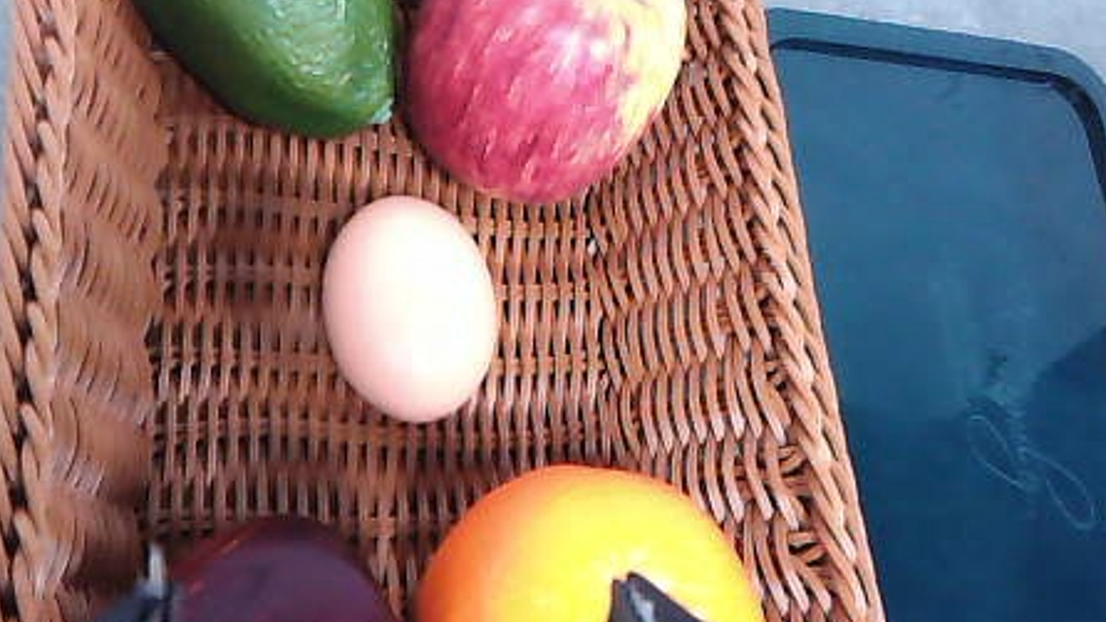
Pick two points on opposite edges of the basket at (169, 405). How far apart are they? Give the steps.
Real size ~ 19.7 cm
Edges: (1, 224), (806, 263)
Size in the image = sqrt((806 - 1)**2 + (263 - 224)**2) = 806 px
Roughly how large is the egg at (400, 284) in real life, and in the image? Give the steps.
Real size ~ 5.7 cm
Edges: (374, 204), (444, 414)
Size in the image = sqrt((444 - 374)**2 + (414 - 204)**2) = 221 px
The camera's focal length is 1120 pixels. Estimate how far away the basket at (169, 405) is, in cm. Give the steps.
Distance from the camera = focal length * real size / size in the image = 1120 * 19.7 / 806 = 27.4 cm
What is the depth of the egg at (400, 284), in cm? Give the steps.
Distance from the camera = focal length * real size / size in the image = 1120 * 5.7 / 221 = 28.9 cm
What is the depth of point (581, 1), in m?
0.277
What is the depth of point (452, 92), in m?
0.292
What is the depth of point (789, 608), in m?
0.271
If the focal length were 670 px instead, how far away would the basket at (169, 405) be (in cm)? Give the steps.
Distance from the camera = focal length * real size / size in the image = 670 * 19.7 / 806 = 16.4 cm
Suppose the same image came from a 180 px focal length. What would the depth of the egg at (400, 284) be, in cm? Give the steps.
Distance from the camera = focal length * real size / size in the image = 180 * 5.7 / 221 = 4.6 cm
